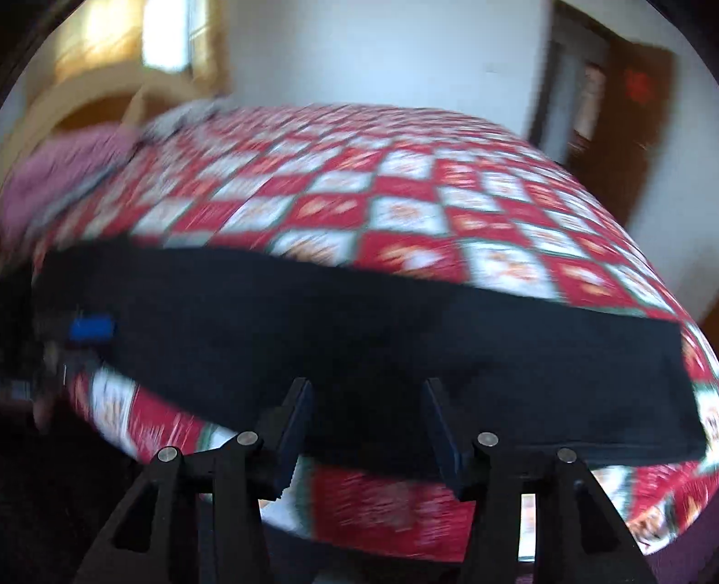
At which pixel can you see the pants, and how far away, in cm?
[362,335], 18.7 cm

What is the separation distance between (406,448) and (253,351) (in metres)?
0.122

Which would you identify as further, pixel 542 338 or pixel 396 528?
pixel 542 338

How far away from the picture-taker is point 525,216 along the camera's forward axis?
36.5 cm

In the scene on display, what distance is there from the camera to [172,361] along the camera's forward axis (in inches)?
7.32

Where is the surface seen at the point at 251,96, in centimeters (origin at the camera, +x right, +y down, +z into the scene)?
(-96.7, -176.5, 192.4)

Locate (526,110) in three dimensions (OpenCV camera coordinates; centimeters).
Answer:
(142.7, -160.8, 173.1)

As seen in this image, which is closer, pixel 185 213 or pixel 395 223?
pixel 395 223

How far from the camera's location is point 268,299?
21.5 cm

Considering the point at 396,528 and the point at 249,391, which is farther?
the point at 249,391

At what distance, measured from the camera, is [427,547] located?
0.323 ft

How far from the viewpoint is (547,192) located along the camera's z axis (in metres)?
0.485

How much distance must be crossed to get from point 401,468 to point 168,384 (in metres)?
0.182

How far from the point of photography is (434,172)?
1.566 ft

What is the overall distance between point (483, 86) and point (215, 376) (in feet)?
8.481

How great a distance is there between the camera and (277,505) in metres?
0.129

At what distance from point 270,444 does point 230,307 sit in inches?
6.51

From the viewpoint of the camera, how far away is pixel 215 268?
0.797 ft
